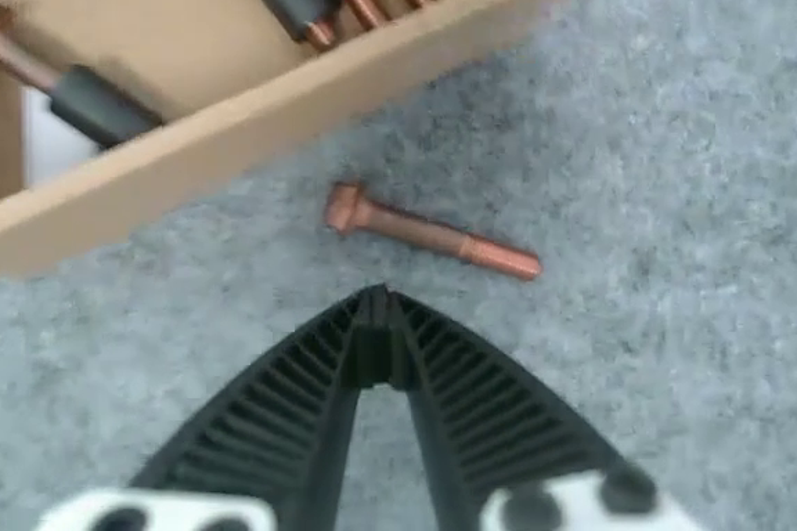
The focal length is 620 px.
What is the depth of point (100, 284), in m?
0.192
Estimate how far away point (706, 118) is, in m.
0.243
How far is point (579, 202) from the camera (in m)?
0.228
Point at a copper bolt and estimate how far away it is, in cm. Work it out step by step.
Location: (352, 212)
Edge pixels: (329, 203), (534, 255)
Size in the image = √((534 − 329)² + (255 − 203)²) = 211 px
Actual size ≈ 7.3 cm
Distance = focal length × actual size / size in the image = 620 × 7.3 / 211 = 21.5 cm
